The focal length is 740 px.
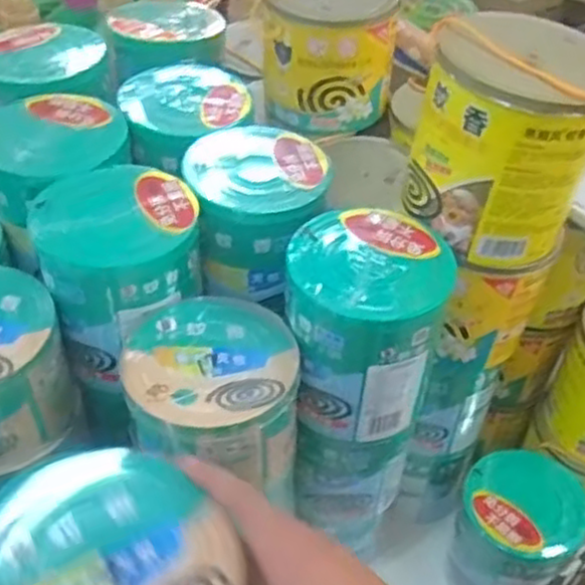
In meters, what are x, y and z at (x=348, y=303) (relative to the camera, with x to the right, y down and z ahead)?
(0.043, 0.008, 0.561)

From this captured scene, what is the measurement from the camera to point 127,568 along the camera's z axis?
1.309ft

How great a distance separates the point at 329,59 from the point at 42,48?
0.303m

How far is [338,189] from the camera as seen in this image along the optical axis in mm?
778

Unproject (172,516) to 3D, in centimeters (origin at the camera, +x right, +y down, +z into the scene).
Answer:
(-6.7, 12.6, 41.4)

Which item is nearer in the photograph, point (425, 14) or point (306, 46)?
point (306, 46)

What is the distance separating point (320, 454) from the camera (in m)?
0.684

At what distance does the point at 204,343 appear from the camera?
595mm

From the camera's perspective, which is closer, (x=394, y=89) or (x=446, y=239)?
(x=446, y=239)

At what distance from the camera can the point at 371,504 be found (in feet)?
2.420

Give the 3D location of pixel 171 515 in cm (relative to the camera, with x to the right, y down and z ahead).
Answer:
(-6.8, 12.5, 41.4)

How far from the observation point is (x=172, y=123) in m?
0.723

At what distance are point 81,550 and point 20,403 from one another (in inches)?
8.44

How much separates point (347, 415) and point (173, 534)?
23.3cm

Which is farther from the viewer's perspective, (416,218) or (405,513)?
(405,513)

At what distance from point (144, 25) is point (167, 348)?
0.430 m

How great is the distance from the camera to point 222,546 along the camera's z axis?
405mm

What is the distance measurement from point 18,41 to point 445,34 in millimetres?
464

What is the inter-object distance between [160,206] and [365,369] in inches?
8.50

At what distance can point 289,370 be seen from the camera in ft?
1.888

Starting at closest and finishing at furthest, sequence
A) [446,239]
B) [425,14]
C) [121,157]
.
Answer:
1. [446,239]
2. [121,157]
3. [425,14]

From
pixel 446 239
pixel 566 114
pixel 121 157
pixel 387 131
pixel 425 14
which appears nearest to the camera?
pixel 566 114

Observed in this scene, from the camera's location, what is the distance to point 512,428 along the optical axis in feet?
3.099
